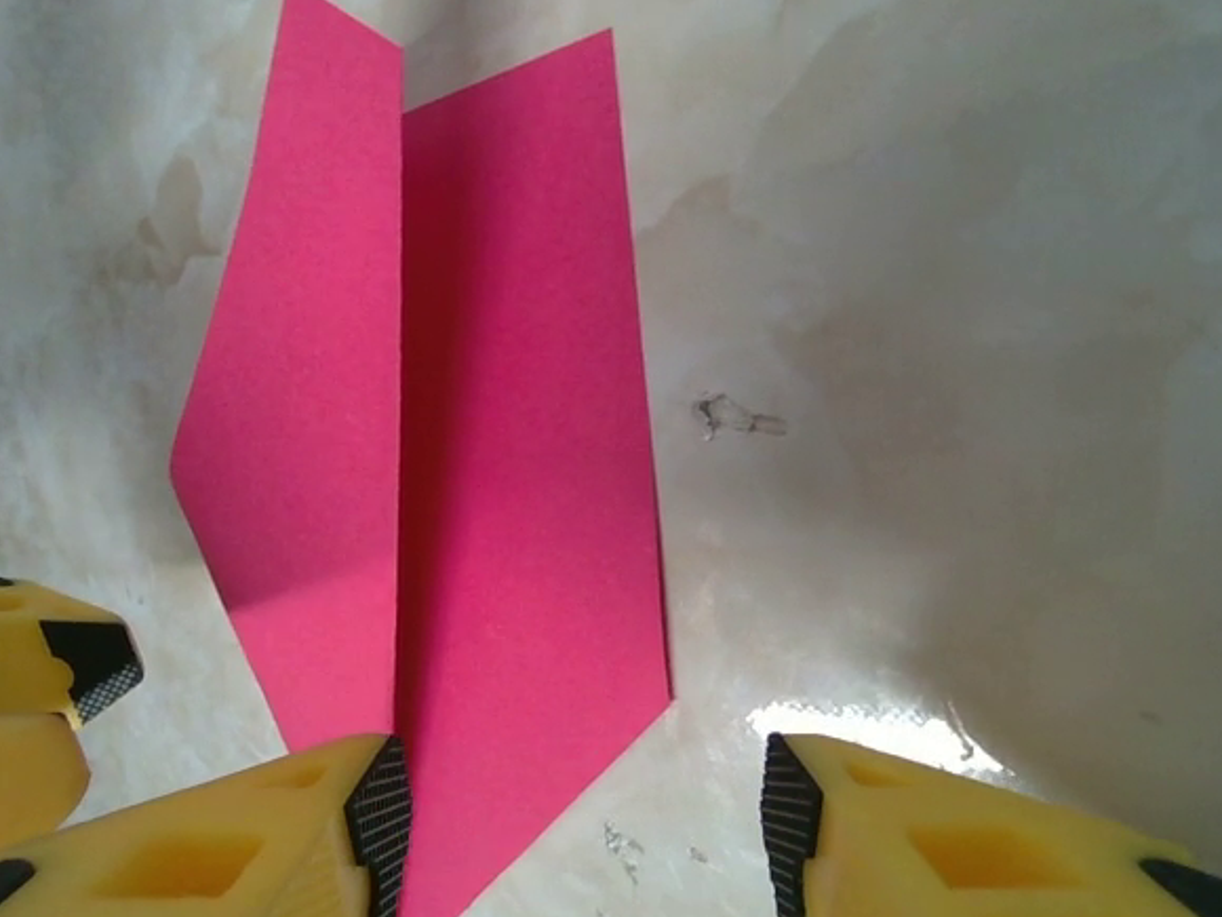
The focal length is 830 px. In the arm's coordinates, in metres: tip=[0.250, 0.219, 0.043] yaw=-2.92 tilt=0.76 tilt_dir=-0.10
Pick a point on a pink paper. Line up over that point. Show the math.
Pink paper: at (531, 639)
Where the gripper would land: (745, 668)
Error right in the image ≈ -0.041 m
Error up in the image ≈ -0.008 m (measured parallel to the ground, though from here the point appears above the landing spot)
Image right, in the arm's axes = (cos(yaw), sin(yaw)) = (cos(-2.92), sin(-2.92)) = (-0.976, -0.220)
Image up, in the arm's axes = (-sin(yaw), cos(yaw)) = (0.220, -0.976)
Move = error right * image right + error up * image up = -0.041 * (-0.976, -0.220) + (-0.008) * (0.220, -0.976) = (0.038, 0.017) m
New position = tip + move = (0.250, 0.219) + (0.038, 0.017) = (0.288, 0.236) m
Length of the move = sqrt(0.038^2 + 0.017^2) = 0.042 m
Lined up before the move (within 0.02 m)? 0.042 >= 0.02, so no
